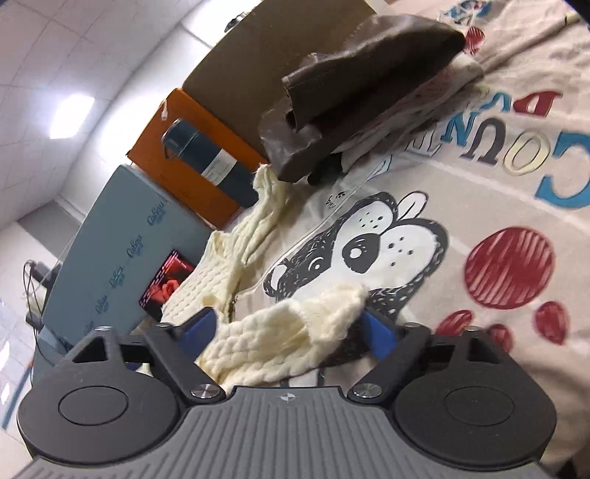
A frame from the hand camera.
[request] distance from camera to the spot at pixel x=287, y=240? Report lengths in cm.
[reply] Roughly 29.9 cm.
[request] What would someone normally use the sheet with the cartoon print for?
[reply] It is normally used to cover a bed or mattress.
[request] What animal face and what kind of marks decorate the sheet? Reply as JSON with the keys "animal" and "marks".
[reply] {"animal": "cartoon dog", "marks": "red paw prints and colourful letters"}
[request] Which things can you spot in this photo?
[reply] There is a printed sheet, a cream textured cloth, a dark cylindrical container, an orange-brown object, a blue-grey box, a small dark and red item, a brown cardboard-like box, a dark bag and the black gripper.
